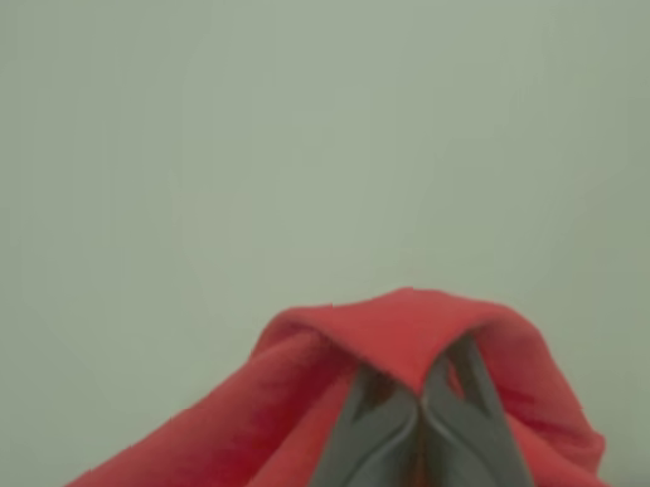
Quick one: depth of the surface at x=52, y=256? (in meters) 0.563 m
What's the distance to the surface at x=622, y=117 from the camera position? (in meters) 0.634 m
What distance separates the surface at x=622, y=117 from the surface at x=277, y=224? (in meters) 0.380 m
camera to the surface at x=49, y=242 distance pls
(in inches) 22.0 in
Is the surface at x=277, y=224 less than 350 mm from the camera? No
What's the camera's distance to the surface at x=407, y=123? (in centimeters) 60.1 cm
